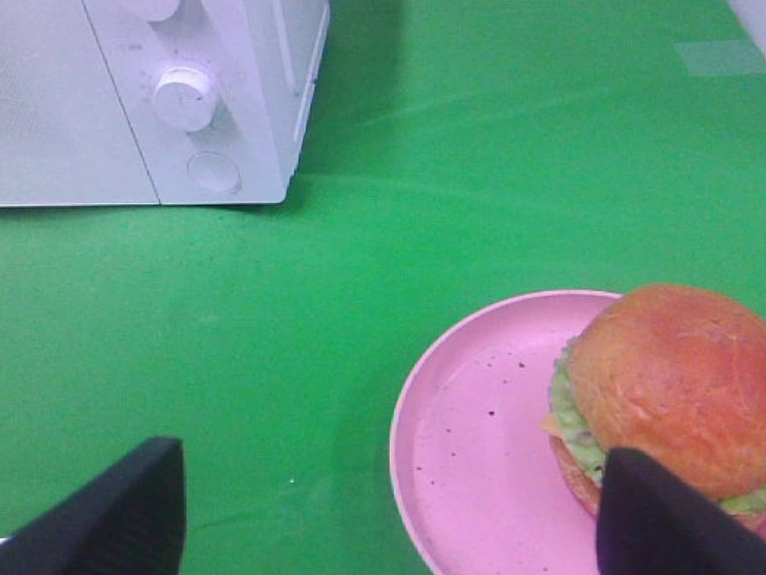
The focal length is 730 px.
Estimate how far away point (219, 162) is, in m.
0.51
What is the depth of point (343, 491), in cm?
38.9
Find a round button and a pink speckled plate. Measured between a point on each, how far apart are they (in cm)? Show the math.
Round button: at (184, 102), depth ≈ 45.4 cm
Pink speckled plate: at (494, 521), depth ≈ 37.0 cm
Gap across the image ≈ 29.5 cm
Depth gap = 45.4 - 37.0 = 8.4 cm
Straight-line distance = √(gap across the image² + depth gap²) = √(29.5² + 8.4²) = 30.7 cm
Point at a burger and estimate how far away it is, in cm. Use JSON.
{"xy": [678, 374], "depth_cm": 30.0}
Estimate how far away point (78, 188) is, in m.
0.53
